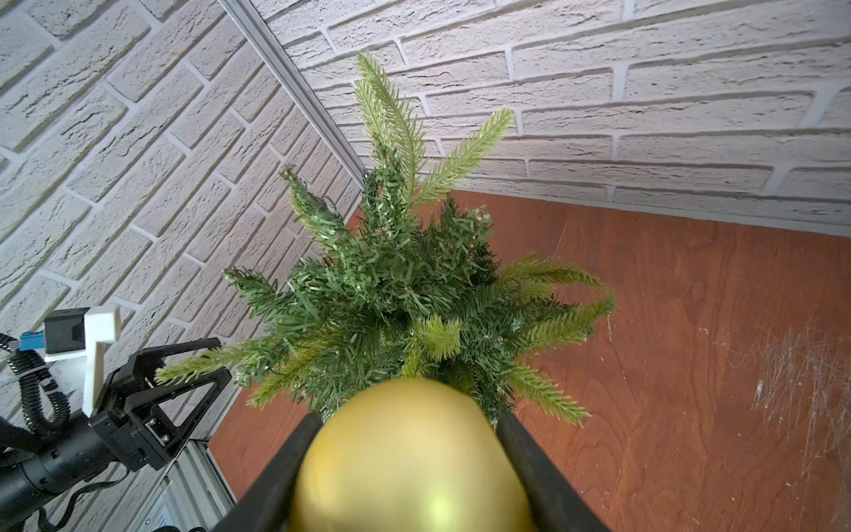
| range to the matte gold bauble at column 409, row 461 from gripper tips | 3.3 cm |
